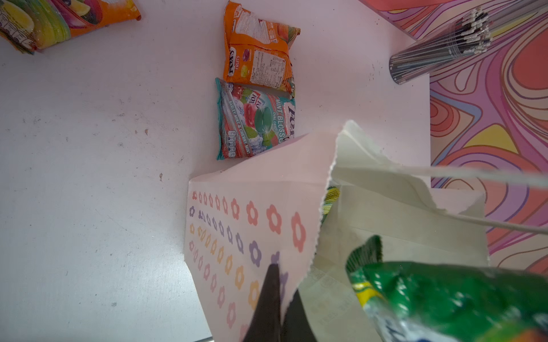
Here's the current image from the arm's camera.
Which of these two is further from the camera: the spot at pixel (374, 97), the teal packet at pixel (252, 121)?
The spot at pixel (374, 97)
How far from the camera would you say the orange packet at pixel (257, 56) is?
316 millimetres
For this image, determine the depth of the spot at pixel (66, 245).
234 millimetres
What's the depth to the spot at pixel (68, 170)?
238 millimetres
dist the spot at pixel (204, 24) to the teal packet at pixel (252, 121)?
173 millimetres
